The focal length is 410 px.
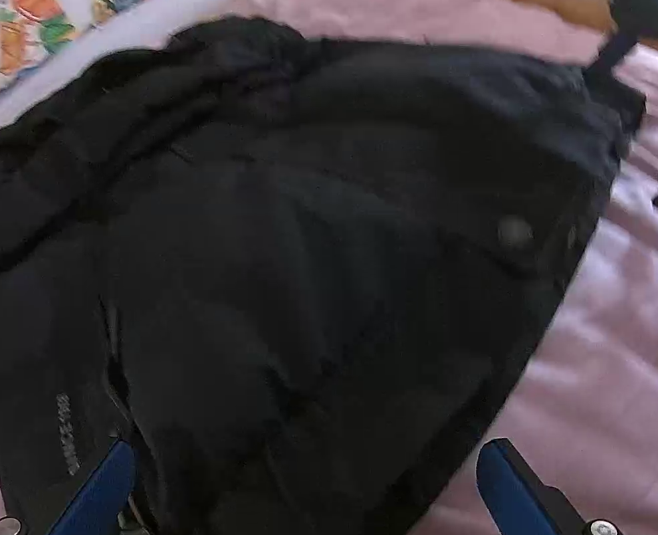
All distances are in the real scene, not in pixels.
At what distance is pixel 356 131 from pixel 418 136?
0.042 meters

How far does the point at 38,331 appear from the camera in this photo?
20.6 centimetres

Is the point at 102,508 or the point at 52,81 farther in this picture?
the point at 52,81

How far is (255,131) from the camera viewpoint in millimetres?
315

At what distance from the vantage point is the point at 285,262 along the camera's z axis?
6.93 inches

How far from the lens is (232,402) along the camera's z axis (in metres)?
0.141

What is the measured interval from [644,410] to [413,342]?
0.376 feet

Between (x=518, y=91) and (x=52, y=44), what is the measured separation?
2.305ft

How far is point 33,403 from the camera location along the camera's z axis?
17.8 centimetres

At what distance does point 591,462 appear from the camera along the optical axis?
12.8 cm

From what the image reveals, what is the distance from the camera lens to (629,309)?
6.57 inches

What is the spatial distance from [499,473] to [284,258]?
0.122 m

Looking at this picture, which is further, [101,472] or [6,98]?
[6,98]

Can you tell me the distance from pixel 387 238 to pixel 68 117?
0.374 metres

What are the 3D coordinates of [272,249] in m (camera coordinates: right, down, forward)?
(-0.025, -0.008, 0.181)

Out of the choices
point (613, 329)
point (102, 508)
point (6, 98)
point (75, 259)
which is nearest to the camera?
point (102, 508)

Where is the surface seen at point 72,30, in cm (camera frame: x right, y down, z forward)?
(-43.0, -43.7, 52.0)

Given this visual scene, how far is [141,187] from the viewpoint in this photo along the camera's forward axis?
30.1 cm

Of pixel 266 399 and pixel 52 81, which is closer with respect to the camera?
pixel 266 399

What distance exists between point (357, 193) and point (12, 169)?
0.383 m

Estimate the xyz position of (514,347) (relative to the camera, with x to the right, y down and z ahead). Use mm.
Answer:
(80, 32, 160)

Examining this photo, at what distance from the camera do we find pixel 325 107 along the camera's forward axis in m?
0.294

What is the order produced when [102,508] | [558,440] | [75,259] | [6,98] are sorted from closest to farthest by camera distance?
[102,508] < [558,440] < [75,259] < [6,98]
